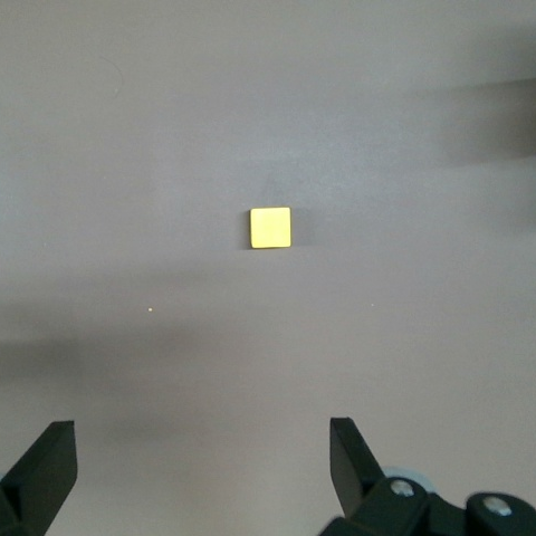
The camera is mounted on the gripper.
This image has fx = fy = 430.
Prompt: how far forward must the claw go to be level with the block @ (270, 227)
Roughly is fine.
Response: Around 402 millimeters.

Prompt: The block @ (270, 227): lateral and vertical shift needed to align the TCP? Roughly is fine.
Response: 65 millimeters to the right, 68 millimeters up.

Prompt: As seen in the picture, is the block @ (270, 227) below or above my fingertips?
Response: Above.

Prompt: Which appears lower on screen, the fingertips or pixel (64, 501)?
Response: Pixel (64, 501).

